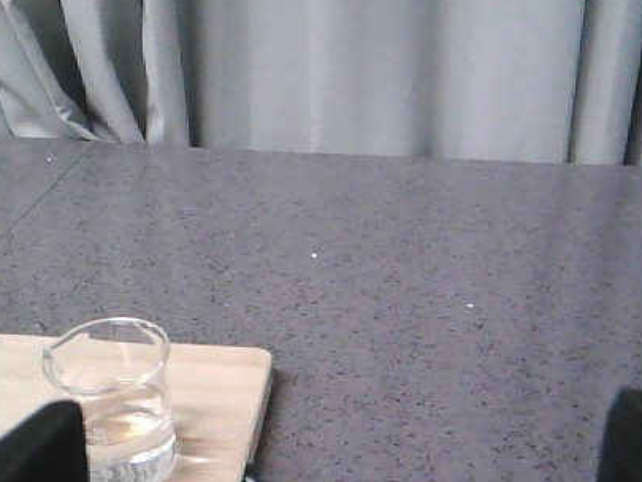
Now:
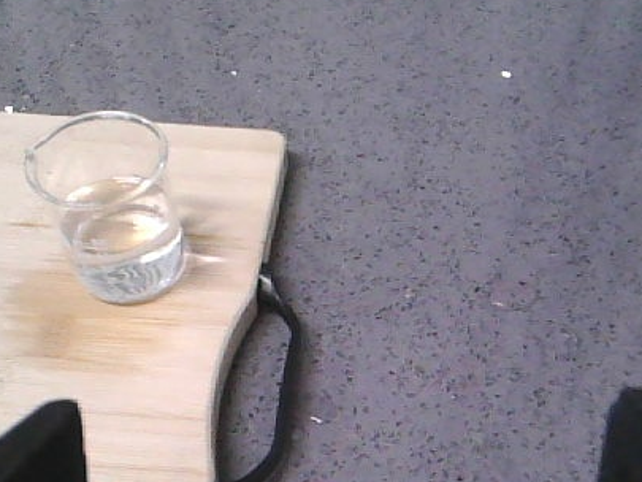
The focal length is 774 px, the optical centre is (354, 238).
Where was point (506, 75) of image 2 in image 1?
[470, 306]
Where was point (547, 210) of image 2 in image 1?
[514, 420]
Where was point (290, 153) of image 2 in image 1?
[277, 369]
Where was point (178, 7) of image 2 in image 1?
[180, 252]
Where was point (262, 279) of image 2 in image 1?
[247, 480]
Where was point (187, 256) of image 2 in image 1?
[177, 457]
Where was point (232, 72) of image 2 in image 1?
[225, 303]
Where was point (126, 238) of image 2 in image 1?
[122, 435]
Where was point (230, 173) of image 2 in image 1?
[221, 384]
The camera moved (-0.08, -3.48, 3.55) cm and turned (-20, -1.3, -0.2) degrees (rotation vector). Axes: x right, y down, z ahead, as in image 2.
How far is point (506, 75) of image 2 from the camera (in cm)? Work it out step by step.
Match in image 1: (470, 306)
Lens distortion: small
Corrected for the turn = (470, 306) rotated by (20, 1.3, 0.2) degrees = (492, 31)
Disparity in y = 31 - 75 = -44 px
Pixels from centre = 31 - 238 = -207 px
Depth = (focal length · move down - pixels from centre · move ahead) / disparity = (774 · (-3.48) - (-207) · 3.55) / (-44) = (-2693.52 - (-734.85)) / (-44) = -1958.67 / (-44) = 44.5 cm
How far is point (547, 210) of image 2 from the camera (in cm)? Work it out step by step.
Match in image 1: (514, 420)
Lens distortion: small
Corrected for the turn = (514, 420) rotated by (20, 1.3, 0.2) degrees = (529, 147)
Disparity in y = 147 - 210 = -63 px
Pixels from centre = 147 - 238 = -91 px
Depth = (focal length · move down - pixels from centre · move ahead) / disparity = (774 · (-3.48) - (-91) · 3.55) / (-63) = (-2693.52 - (-323.05)) / (-63) = -2370.47 / (-63) = 37.6 cm
